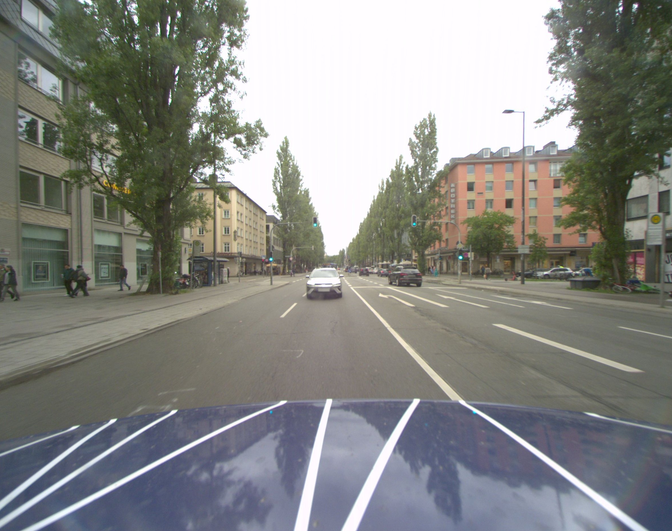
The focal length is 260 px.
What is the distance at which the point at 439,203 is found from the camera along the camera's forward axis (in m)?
42.0

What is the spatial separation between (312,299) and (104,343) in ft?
28.4

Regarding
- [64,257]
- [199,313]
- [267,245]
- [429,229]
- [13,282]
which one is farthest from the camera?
[267,245]

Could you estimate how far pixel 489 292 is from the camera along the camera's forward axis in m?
16.9

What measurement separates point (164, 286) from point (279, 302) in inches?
315

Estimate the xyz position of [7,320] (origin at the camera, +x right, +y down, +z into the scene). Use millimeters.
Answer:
(-10932, 1824, 8300)

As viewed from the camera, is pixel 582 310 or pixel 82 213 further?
pixel 82 213

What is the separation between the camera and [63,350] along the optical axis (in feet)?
17.6

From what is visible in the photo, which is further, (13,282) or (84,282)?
(84,282)

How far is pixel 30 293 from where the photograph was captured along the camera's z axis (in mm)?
14660

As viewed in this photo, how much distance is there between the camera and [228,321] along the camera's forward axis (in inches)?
321

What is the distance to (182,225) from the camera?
15.4 m

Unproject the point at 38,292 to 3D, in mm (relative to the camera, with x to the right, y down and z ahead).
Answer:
(-17847, 1649, 15011)

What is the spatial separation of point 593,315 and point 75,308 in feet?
64.8

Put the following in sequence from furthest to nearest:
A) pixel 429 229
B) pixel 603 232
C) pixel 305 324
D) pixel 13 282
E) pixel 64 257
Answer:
pixel 429 229
pixel 64 257
pixel 603 232
pixel 13 282
pixel 305 324

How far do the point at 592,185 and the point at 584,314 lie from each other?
11003 millimetres

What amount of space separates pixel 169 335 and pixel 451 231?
47.0 meters

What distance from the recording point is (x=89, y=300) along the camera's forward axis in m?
13.0

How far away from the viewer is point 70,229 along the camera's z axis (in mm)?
16638

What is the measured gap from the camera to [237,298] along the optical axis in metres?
14.1

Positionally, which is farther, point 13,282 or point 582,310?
point 13,282

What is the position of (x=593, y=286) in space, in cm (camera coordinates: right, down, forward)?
(1548, 128, 1592)

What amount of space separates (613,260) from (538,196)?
110 ft
